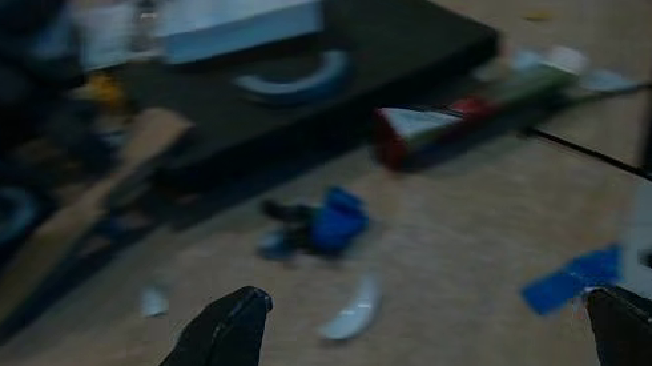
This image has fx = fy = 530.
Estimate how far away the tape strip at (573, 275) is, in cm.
26.5
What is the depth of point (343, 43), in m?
0.36
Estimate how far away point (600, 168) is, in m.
0.32
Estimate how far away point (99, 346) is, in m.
0.25
